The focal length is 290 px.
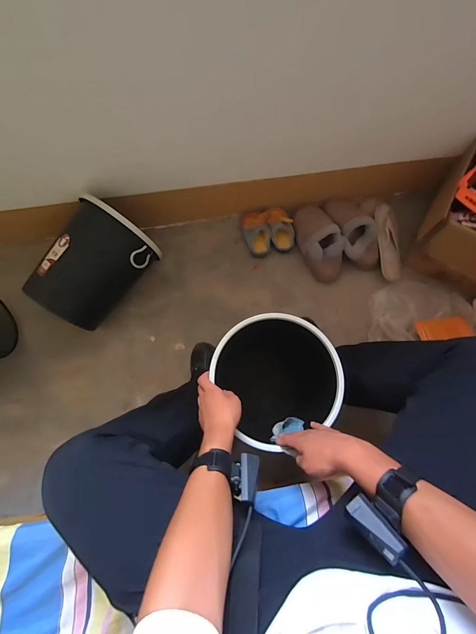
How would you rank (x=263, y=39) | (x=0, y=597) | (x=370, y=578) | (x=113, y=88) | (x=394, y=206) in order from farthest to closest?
(x=394, y=206) → (x=113, y=88) → (x=263, y=39) → (x=0, y=597) → (x=370, y=578)

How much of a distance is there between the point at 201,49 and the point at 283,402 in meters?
0.975

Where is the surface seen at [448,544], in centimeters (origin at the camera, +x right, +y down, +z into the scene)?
(21.7, 23.6, 30.5)

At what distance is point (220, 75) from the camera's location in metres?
0.785

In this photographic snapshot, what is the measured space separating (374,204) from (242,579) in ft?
3.377

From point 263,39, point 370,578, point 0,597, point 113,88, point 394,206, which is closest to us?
point 370,578

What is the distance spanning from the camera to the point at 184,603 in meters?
0.279

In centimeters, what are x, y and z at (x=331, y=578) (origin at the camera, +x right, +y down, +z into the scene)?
(11.9, 33.2, 37.4)

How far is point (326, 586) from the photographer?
14.40 inches

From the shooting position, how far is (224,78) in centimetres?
78.6

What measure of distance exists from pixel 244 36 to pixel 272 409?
98.5 centimetres

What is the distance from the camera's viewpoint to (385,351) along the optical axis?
22.58 inches

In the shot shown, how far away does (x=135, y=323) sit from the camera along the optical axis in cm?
93.6

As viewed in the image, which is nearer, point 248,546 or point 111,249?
point 248,546

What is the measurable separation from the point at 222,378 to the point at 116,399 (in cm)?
32.5

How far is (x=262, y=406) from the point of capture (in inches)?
34.48

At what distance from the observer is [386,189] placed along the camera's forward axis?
1.055 metres

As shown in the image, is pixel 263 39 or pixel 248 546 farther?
pixel 263 39

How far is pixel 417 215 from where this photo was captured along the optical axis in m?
1.036

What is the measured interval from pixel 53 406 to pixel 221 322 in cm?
56.3

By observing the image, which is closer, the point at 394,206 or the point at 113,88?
the point at 113,88

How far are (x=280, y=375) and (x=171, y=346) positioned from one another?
0.346 metres

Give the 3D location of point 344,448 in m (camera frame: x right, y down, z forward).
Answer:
(0.155, 0.191, 0.429)
